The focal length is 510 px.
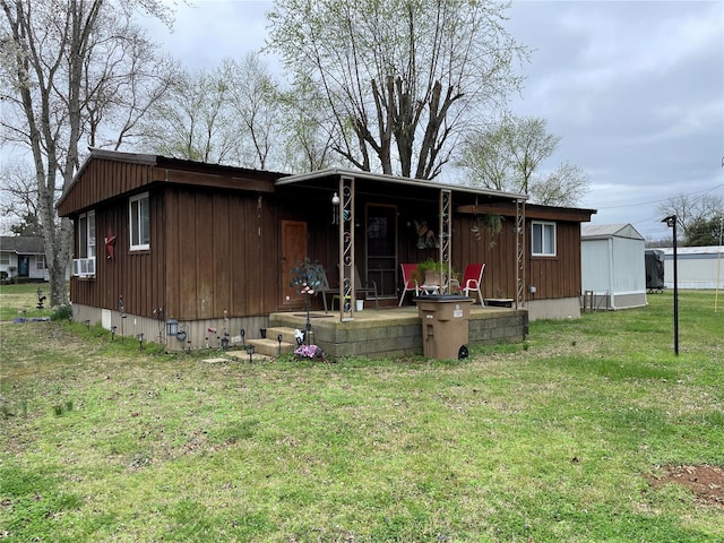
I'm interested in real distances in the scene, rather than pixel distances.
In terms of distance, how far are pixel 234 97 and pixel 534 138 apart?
14.6m

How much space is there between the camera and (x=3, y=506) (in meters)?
2.71

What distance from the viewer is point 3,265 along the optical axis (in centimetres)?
3403

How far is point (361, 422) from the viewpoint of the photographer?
13.3 ft

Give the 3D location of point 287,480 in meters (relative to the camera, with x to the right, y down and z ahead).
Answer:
(-0.44, 1.24, 3.00)

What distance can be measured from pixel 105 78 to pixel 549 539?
64.0 feet

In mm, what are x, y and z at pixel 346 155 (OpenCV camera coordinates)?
(-543, -4119, 17969)

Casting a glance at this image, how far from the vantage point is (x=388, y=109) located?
16.3m

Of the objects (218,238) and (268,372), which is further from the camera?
(218,238)

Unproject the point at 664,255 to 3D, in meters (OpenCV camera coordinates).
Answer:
(16.01, -0.87, 26.77)

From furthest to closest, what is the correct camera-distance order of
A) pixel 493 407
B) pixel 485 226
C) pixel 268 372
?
1. pixel 485 226
2. pixel 268 372
3. pixel 493 407

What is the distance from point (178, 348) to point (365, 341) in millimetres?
2722

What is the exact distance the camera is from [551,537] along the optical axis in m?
2.38

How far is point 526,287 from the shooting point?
1234cm

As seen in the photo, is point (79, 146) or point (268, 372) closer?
point (268, 372)

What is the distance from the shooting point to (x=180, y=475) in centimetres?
307

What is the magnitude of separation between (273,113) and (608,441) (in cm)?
2199

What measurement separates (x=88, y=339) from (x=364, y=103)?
1153cm

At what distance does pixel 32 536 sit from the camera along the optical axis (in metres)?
2.40

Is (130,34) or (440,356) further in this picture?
(130,34)

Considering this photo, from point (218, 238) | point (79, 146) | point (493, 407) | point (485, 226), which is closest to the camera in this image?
point (493, 407)

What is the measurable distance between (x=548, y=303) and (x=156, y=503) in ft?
38.3

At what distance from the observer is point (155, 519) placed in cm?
255
